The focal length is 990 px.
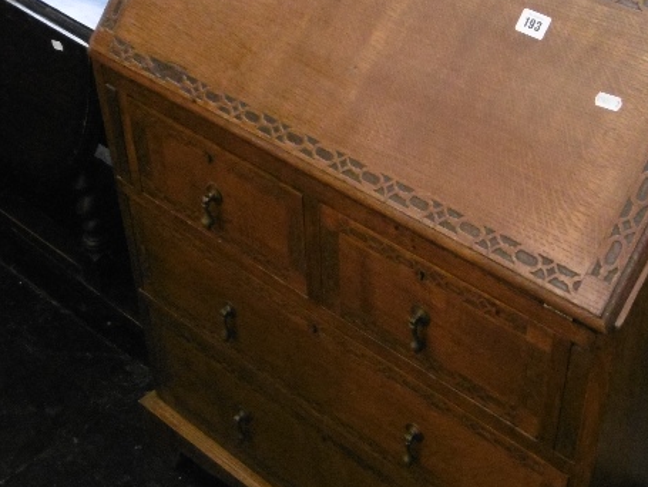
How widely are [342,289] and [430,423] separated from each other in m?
0.20

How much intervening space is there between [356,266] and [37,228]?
136cm

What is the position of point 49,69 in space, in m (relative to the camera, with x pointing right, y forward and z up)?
(-0.46, 1.74, 0.30)

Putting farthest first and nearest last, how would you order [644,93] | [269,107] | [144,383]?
[144,383] → [269,107] → [644,93]

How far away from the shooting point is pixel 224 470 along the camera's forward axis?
1725 mm

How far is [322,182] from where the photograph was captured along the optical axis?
113cm

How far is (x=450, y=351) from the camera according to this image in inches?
44.5

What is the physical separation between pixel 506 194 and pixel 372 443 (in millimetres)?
504

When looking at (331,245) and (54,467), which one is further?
(54,467)

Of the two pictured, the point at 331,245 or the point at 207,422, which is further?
the point at 207,422

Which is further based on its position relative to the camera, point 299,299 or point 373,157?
point 299,299

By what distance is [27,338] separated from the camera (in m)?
2.21

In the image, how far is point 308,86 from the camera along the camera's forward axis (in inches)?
45.5

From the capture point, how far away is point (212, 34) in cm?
126

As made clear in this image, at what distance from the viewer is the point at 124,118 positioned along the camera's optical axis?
4.67 ft

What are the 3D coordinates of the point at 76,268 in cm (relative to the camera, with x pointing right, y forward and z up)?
(-54, 225, -5)

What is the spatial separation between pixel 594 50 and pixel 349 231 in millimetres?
352

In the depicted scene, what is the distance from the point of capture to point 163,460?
6.32 feet

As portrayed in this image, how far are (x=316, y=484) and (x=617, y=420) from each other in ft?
2.01

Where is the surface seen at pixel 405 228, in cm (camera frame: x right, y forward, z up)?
(9, 106, 2)

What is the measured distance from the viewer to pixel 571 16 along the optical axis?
0.99 meters

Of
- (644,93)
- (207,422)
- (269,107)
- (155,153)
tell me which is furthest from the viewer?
(207,422)

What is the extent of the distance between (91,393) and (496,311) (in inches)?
49.0
